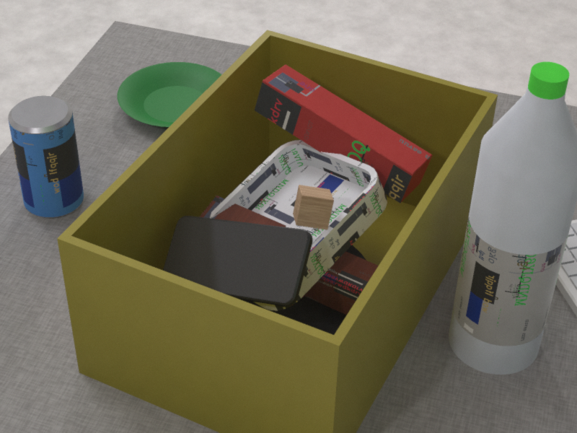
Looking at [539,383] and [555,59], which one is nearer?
[539,383]

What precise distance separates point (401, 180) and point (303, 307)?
0.164 metres

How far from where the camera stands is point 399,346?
1020 millimetres

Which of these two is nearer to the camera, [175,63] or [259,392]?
[259,392]

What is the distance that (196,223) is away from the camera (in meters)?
1.005

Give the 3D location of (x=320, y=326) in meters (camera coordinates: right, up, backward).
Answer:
(0.031, -0.108, -1.052)

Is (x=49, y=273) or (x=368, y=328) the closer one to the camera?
(x=368, y=328)

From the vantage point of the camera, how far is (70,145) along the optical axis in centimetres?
113.0

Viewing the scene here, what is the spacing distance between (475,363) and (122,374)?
33.1cm

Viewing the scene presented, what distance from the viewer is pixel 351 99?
1.151 m

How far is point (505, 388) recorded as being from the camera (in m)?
1.006

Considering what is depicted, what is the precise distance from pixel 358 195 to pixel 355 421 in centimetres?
22.2

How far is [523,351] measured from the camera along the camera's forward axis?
1.003m

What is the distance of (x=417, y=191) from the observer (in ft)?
3.888

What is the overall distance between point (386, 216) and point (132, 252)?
1.011 feet

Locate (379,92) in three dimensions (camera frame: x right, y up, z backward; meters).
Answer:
(0.095, 0.131, -1.128)

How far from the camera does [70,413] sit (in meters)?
0.975
